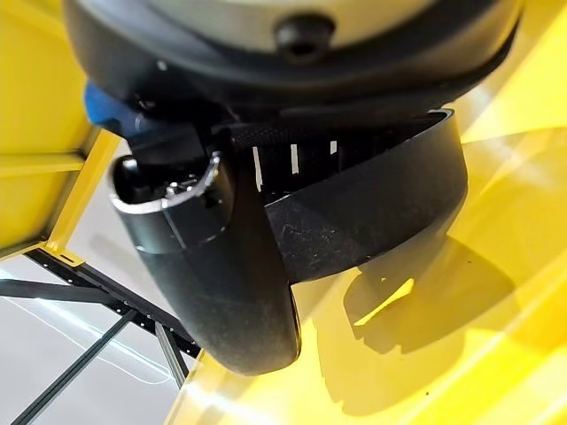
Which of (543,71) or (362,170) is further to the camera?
(543,71)

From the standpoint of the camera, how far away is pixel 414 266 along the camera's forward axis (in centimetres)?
12.4

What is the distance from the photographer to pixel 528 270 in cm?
8.0

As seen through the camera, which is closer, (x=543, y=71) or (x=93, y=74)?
(x=93, y=74)

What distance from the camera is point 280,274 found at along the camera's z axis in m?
0.070

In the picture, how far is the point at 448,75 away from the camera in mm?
51

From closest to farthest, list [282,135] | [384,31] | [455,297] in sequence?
[384,31], [282,135], [455,297]

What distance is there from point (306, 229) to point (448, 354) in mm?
63

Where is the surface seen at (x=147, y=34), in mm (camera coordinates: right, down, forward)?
(-23, -31, 44)

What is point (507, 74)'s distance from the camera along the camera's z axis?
0.146 m

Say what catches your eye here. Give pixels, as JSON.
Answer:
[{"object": "yellow board", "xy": [477, 354]}]

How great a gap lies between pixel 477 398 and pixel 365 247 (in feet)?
0.164

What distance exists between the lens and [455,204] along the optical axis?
0.303 ft

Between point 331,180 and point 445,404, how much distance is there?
74mm

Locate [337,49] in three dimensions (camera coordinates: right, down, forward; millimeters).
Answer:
(9, -29, 46)

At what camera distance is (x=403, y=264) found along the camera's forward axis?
0.133 metres

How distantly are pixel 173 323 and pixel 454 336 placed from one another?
665mm

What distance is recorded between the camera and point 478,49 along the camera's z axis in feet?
0.153
